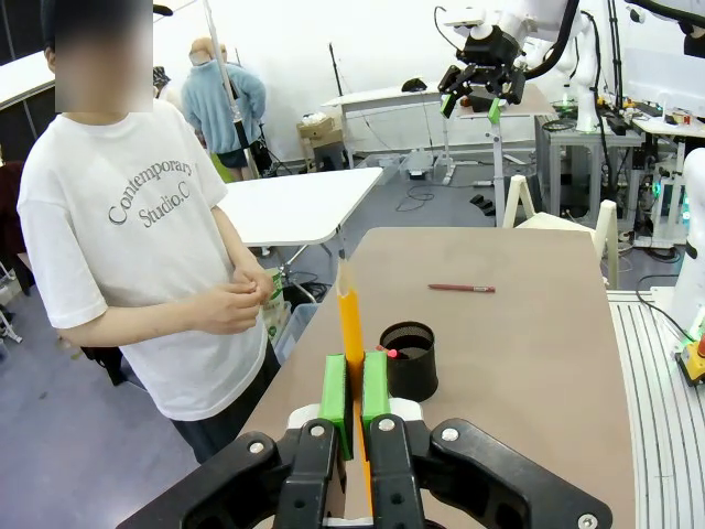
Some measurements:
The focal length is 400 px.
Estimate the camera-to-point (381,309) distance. The z-distance from the camera to point (381,309) is 0.81 metres.
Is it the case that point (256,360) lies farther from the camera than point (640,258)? no
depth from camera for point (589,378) The camera is separated from point (589,378) by 0.55 metres.
